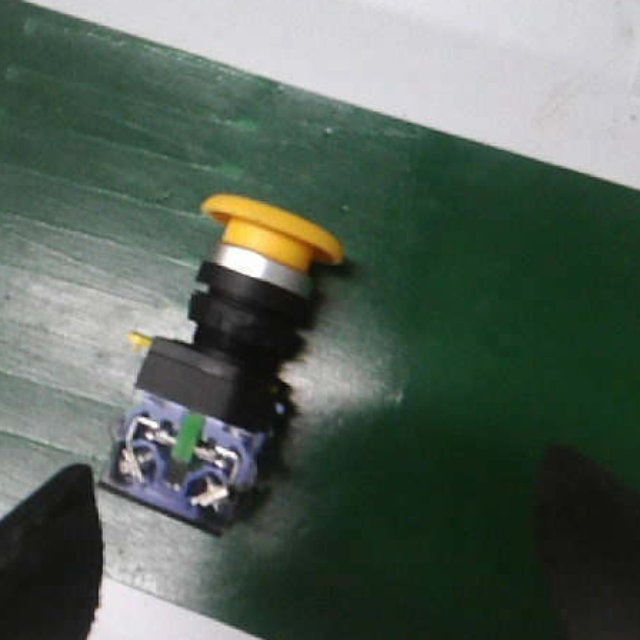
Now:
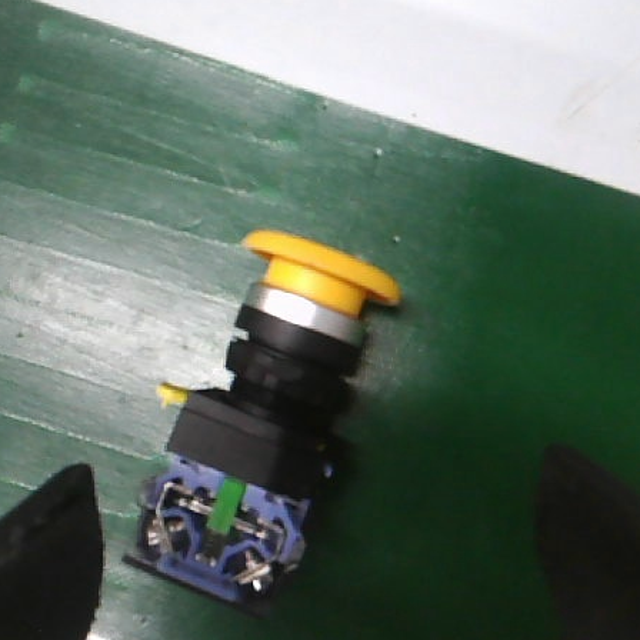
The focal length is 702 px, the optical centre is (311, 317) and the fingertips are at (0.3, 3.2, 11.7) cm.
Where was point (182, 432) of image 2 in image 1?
[148, 372]
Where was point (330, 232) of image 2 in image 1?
[286, 202]
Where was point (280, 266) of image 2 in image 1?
[236, 226]
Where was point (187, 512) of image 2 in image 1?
[154, 443]
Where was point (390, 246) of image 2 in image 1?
[340, 215]
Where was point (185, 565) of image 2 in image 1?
[152, 489]
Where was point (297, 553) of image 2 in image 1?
[251, 478]
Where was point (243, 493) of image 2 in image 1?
[203, 425]
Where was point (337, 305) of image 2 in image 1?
[287, 260]
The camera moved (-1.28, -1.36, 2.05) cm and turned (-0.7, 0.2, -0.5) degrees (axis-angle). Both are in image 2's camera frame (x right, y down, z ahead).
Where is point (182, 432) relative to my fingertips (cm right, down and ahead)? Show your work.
Match in image 1: (148, 372)
Lens distortion: small
Corrected for the turn = (148, 372) rotated by (0.7, -0.2, 0.5) degrees = (145, 362)
Shift in y = 362 - 432 = -70 px
Pixels from centre = 362 - 317 = 45 px
Depth = (focal length · move down - pixels from centre · move ahead) / shift = (702 · (-1.36) - 45 · 2.05) / (-70) = (-954.72 - 92.25) / (-70) = -1046.97 / (-70) = 15.0 cm
Right of the camera = (x - centre x) · depth / focal length = (182 - 311) · 15.0 / 702 = -2.8 cm
Down from the camera = (y - centre y) · depth / focal length = (432 - 317) · 15.0 / 702 = 2.5 cm
Offset = (right, down, depth) - fingertips = (-2.8, 2.5, 15.0) - (0.3, 3.2, 11.7) = (-3.1, -0.7, 3.3) cm
Between the fingers? no
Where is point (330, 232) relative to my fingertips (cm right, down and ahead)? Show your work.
Match in image 1: (286, 202)
Lens distortion: small
Corrected for the turn = (286, 202) rotated by (0.7, -0.2, 0.5) degrees = (285, 193)
Shift in x = 285 - 330 = -45 px
Pixels from centre = 285 - 311 = -26 px
Depth = (focal length · move right - pixels from centre · move ahead) / shift = (702 · (-1.28) - (-26) · 2.05) / (-45) = (-898.56 - (-53.3)) / (-45) = -845.26 / (-45) = 18.8 cm
Right of the camera = (x - centre x) · depth / focal length = (330 - 311) · 18.8 / 702 = 0.5 cm
Down from the camera = (y - centre y) · depth / focal length = (232 - 317) · 18.8 / 702 = -2.3 cm
Offset = (right, down, depth) - fingertips = (0.5, -2.3, 18.8) - (0.3, 3.2, 11.7) = (0.2, -5.5, 7.1) cm
Between the fingers? no
